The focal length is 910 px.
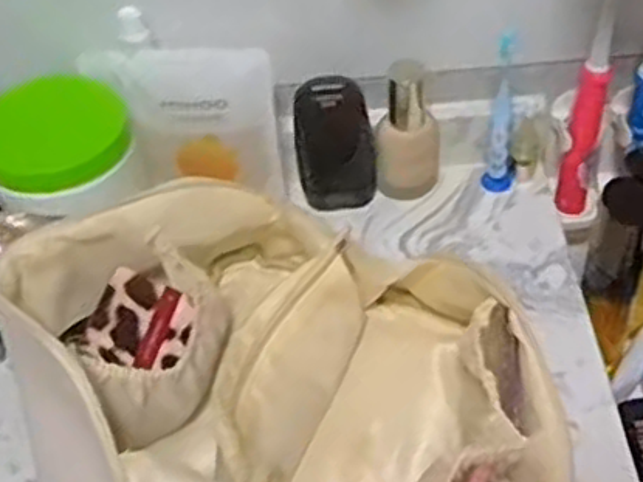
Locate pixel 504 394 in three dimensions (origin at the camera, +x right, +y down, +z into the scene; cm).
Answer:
(9.5, 8.0, 46.5)

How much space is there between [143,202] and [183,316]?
0.073 meters

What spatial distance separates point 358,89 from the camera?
0.633 m

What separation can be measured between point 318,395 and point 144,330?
0.359 ft

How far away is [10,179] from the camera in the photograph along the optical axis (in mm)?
578

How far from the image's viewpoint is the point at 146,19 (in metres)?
0.597

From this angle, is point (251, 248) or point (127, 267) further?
point (251, 248)

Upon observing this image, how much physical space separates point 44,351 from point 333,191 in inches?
9.60

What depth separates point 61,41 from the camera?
600mm

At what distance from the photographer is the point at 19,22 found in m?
0.587

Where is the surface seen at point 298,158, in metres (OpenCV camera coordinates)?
(-0.015, -0.058, 0.660)

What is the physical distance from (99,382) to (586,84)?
0.383 m

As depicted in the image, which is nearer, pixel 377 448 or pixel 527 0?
pixel 377 448

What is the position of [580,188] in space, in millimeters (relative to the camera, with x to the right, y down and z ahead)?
(200, -41, 691)

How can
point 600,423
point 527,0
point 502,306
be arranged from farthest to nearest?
point 527,0, point 600,423, point 502,306

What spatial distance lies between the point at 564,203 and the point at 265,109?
0.818 ft

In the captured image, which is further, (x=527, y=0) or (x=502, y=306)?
(x=527, y=0)

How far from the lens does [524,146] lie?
2.198 ft

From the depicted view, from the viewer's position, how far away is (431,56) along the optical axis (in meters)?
0.625

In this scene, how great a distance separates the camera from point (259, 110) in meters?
0.616

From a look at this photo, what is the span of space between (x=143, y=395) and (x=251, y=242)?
0.151 meters

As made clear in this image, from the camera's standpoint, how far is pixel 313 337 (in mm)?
558

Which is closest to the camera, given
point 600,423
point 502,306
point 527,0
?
point 502,306
